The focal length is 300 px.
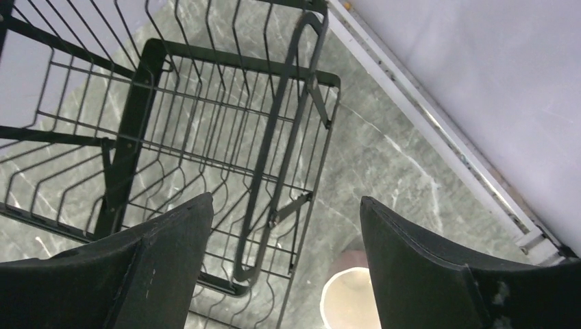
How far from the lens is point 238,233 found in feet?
1.42

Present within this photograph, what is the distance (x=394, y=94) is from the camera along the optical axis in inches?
16.89

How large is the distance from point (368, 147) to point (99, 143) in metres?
0.36

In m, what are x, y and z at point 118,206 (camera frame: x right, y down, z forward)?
(-0.266, 0.065, 0.442)

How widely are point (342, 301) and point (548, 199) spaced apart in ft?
0.96

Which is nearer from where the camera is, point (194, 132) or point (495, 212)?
point (495, 212)

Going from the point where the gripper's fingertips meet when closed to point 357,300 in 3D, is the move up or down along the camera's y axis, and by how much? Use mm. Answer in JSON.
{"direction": "down", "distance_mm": 144}

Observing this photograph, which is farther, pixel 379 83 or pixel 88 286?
pixel 379 83

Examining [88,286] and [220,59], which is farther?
[220,59]

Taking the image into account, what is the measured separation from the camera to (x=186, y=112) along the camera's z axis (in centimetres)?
47.2

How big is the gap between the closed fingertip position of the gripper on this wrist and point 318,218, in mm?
295

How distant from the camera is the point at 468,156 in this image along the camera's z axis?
16.44 inches

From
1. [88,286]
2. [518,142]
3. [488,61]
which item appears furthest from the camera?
[518,142]

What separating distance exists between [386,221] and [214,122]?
40.2cm

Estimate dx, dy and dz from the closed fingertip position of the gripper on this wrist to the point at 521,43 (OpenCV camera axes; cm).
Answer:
(19.2, -11.8, 9.4)

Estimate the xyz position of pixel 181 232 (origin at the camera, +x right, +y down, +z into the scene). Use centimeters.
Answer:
(-4.2, 2.5, 10.9)

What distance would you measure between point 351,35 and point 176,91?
0.942 ft

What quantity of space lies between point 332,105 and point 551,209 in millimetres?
318

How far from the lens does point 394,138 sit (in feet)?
1.38

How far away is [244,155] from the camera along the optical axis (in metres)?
0.45

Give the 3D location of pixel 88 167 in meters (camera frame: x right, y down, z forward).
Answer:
(-0.352, 0.008, 0.500)

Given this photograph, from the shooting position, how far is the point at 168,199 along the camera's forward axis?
45.3cm

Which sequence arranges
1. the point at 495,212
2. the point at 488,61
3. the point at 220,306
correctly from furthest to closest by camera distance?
the point at 220,306 → the point at 495,212 → the point at 488,61

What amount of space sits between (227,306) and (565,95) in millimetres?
471

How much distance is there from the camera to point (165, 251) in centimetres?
9.6

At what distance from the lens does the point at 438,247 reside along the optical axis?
0.264ft

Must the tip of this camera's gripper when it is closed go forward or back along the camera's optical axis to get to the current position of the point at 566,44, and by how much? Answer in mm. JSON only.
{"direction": "forward", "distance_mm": 62}
